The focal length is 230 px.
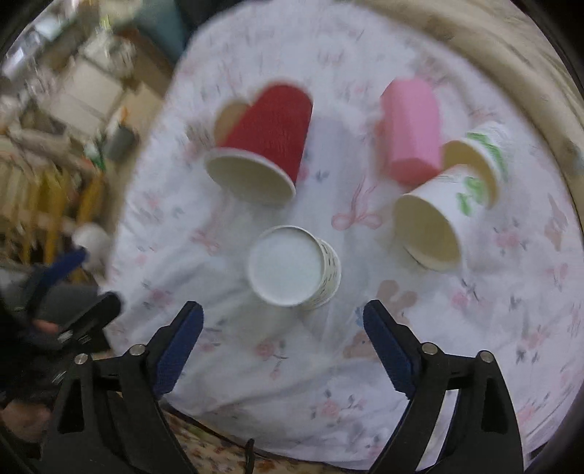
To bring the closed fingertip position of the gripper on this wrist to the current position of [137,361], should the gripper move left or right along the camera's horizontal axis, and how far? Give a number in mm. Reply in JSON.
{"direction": "left", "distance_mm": 54}

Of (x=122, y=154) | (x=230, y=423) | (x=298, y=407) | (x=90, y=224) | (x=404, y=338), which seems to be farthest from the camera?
(x=122, y=154)

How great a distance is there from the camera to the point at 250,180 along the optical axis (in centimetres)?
19.5

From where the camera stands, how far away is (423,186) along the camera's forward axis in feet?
0.45

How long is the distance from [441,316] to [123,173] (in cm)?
162.0

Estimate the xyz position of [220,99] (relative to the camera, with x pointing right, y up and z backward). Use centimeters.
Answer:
(-9.4, 21.7, -28.0)

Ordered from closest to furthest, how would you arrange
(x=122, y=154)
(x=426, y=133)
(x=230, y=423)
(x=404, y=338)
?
1. (x=404, y=338)
2. (x=426, y=133)
3. (x=230, y=423)
4. (x=122, y=154)

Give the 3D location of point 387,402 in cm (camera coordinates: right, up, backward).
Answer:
(9.4, -14.3, -14.7)

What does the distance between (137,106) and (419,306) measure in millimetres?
2127

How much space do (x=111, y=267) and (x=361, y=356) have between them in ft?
1.11

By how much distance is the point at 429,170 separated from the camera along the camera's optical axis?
151 mm

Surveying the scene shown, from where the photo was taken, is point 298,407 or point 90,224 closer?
point 298,407

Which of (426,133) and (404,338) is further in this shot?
(426,133)

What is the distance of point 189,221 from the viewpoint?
0.835 ft

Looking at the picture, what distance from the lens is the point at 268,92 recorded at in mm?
187

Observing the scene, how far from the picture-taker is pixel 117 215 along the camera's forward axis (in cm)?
107.9

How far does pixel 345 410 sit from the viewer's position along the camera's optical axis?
0.507 ft

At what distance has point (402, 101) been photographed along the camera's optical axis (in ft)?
0.50

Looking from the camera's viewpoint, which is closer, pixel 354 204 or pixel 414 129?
pixel 414 129

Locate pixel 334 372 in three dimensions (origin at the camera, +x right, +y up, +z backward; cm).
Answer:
(4.6, -11.5, -17.2)

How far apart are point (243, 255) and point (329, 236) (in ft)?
0.29

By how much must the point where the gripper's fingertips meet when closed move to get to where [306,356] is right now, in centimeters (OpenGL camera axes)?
(2.1, -6.8, -5.7)

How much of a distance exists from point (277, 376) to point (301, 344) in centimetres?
4.1

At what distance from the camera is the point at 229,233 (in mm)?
238

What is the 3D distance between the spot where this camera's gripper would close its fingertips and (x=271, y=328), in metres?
0.09

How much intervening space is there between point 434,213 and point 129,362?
17.9 cm

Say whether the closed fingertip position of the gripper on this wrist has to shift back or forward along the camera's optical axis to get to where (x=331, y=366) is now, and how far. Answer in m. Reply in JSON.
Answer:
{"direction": "forward", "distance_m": 0.046}
